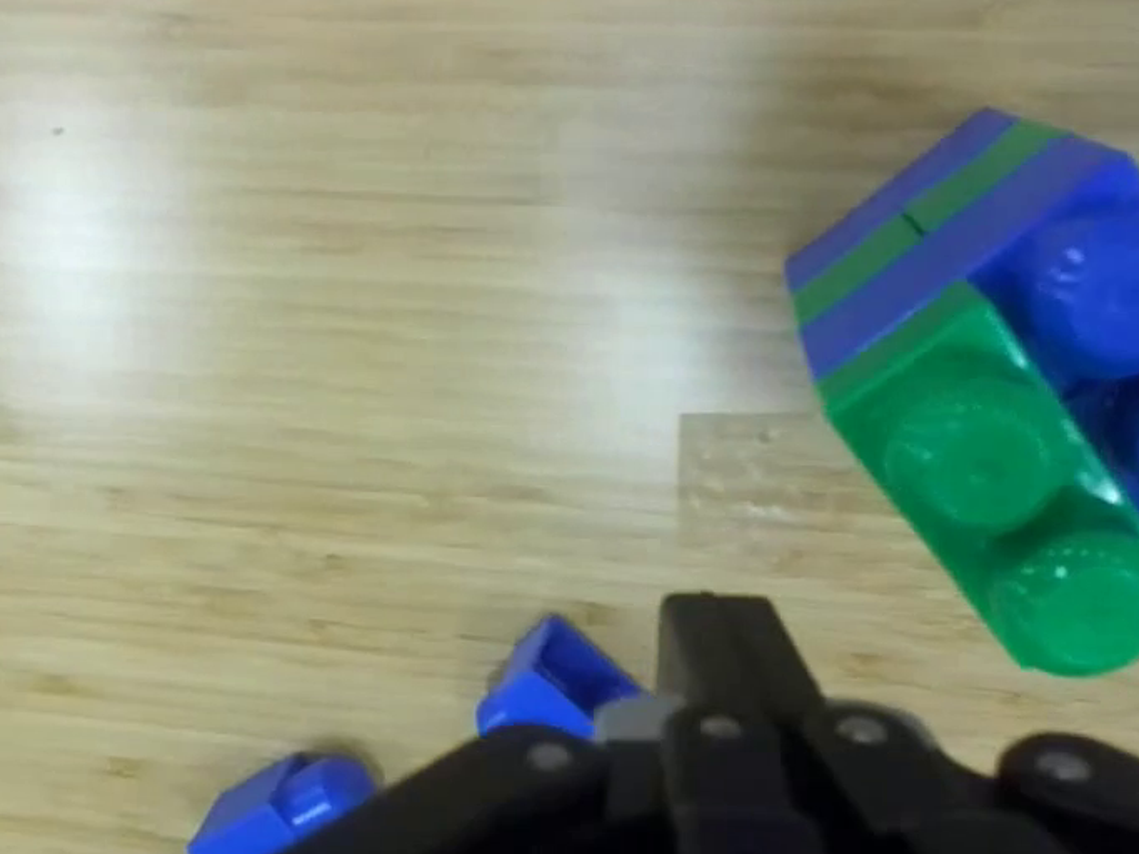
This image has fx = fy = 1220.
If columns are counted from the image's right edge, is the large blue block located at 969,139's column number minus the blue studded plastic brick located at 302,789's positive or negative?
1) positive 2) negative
2) negative
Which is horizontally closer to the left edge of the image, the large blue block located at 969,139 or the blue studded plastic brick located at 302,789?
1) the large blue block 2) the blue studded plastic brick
2) the blue studded plastic brick
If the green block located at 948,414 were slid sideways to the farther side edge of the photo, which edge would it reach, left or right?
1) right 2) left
2) left
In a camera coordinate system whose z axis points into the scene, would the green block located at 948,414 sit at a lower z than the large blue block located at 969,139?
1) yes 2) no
1) yes
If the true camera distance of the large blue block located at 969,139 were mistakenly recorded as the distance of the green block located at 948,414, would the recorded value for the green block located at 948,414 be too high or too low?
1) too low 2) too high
2) too high
